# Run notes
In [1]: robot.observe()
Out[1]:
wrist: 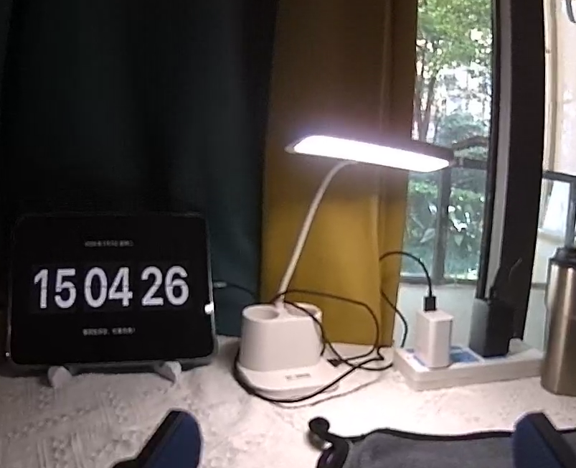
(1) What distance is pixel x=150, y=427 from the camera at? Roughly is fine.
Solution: about 35 cm
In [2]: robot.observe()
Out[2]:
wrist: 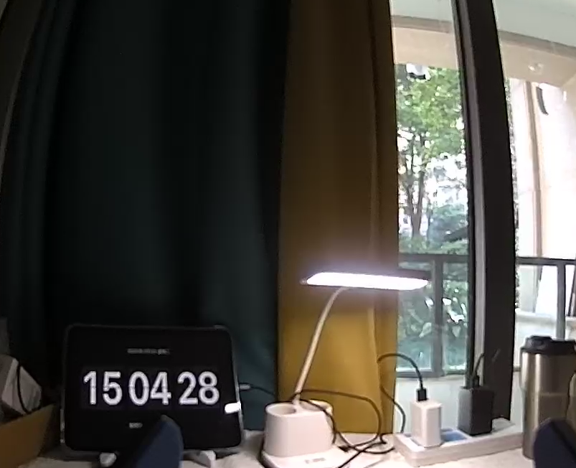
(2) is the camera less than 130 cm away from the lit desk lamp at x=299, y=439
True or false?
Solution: true
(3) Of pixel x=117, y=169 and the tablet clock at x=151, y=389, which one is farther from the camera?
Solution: pixel x=117, y=169
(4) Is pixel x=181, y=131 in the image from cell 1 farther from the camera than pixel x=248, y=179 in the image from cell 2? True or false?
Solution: false
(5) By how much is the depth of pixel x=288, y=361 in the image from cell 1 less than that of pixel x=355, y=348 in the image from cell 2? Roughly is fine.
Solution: 11 cm
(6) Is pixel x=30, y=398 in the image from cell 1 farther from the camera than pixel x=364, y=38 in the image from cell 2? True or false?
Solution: false
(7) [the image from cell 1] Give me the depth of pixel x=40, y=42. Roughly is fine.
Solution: about 50 cm
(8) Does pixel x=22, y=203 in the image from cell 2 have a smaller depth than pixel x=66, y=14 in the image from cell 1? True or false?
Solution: false
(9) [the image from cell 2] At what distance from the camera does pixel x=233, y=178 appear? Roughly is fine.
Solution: about 62 cm
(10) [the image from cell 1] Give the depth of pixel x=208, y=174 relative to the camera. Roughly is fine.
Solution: about 54 cm
